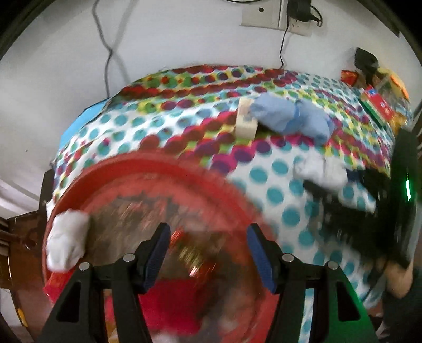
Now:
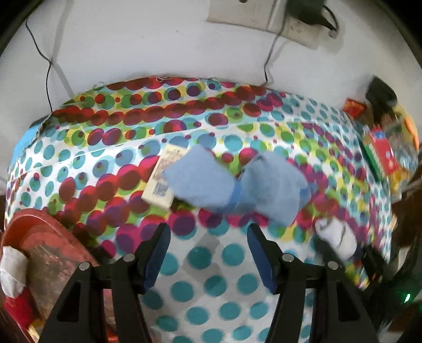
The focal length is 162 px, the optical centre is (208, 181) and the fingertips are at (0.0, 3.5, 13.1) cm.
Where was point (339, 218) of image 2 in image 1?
[358, 147]
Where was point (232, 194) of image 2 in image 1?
[294, 117]
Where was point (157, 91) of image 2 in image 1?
[210, 75]
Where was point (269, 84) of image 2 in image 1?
[284, 66]
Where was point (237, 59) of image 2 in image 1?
[261, 50]
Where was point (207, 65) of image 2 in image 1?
[242, 56]
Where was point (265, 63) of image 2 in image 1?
[280, 51]
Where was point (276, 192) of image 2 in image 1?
[315, 123]
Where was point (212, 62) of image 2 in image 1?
[245, 54]
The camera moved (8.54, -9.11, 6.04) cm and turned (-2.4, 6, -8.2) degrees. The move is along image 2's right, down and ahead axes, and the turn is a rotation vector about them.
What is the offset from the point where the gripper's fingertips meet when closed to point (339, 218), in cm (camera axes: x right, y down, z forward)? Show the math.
In image 1: (358, 147)
Lens distortion: too large to triangulate
Depth ≈ 17.6 cm
Right of the camera ≈ 19.4 cm
Down from the camera ≈ 5.4 cm
From the fingertips = (right, down, depth) - fingertips = (19.4, 5.4, 17.6) - (0.0, 3.5, 13.1) = (19.4, 1.9, 4.5) cm
Between the fingers? no
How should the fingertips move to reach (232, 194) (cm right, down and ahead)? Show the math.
In image 1: (294, 117)
Lens distortion: too large to triangulate
Depth ≈ 11.2 cm
Right of the camera = (x - centre x) * depth / focal length = (232 - 208) * 11.2 / 162 = 1.7 cm
Down from the camera = (y - centre y) * depth / focal length = (194 - 181) * 11.2 / 162 = 0.9 cm
From the fingertips = (right, down, depth) - fingertips = (1.7, 0.9, 11.2) - (0.0, 3.5, 13.1) = (1.7, -2.6, -1.9) cm
Between the fingers? no
